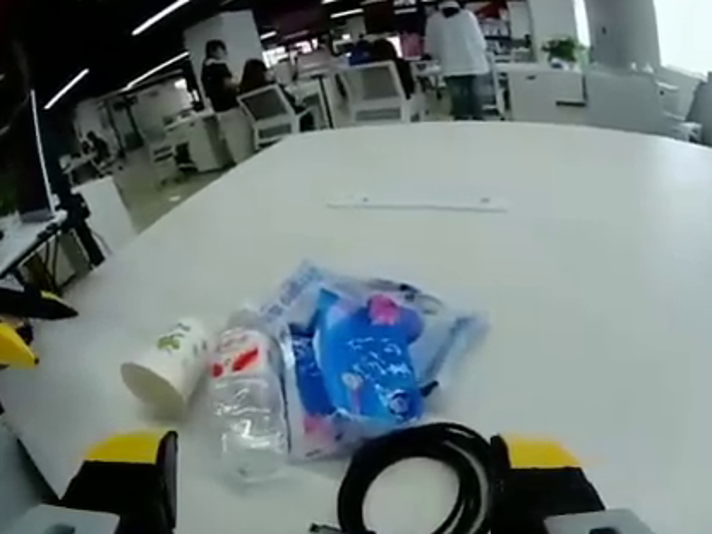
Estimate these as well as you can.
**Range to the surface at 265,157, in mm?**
I'd say 1032mm.

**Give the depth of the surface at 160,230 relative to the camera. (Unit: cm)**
It's about 69.9cm away.

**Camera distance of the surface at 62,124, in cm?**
I'd estimate 400.7cm.

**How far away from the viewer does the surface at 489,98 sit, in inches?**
The camera is 101.9in from the surface at 489,98.

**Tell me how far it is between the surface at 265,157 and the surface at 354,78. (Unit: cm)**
Estimated: 192.6cm.

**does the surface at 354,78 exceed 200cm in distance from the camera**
yes

